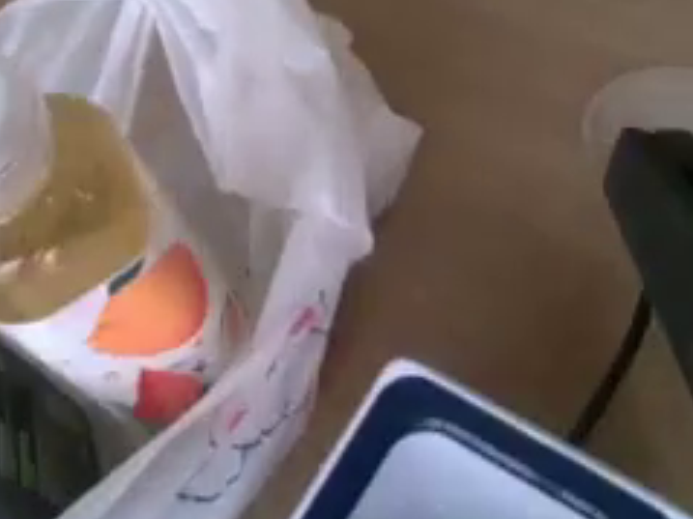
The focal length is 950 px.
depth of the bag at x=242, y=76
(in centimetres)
34.3 centimetres
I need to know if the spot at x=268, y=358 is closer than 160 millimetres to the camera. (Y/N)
N
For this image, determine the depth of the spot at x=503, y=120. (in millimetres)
401 millimetres
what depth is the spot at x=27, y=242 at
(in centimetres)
23.6 centimetres
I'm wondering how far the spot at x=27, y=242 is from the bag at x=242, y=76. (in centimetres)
13.2 centimetres
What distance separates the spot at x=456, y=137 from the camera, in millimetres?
401 millimetres
